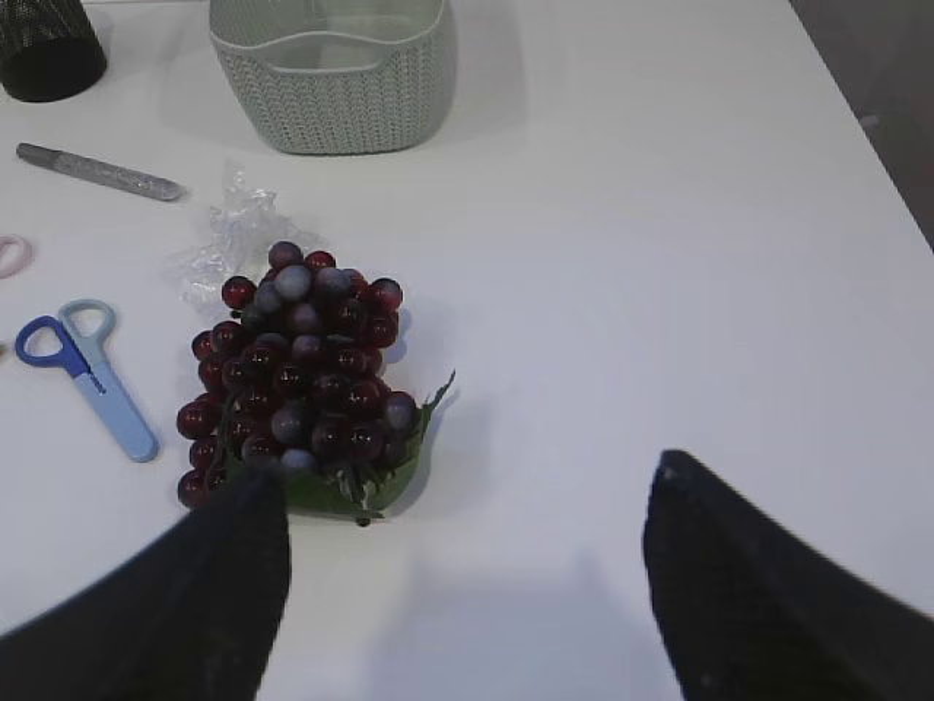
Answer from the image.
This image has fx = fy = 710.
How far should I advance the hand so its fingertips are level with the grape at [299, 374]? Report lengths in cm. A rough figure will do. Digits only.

20

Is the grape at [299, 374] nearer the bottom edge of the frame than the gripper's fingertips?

no

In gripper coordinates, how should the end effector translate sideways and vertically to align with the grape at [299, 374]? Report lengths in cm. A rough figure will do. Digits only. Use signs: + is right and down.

[-7, 9]

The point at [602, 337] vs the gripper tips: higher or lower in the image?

higher

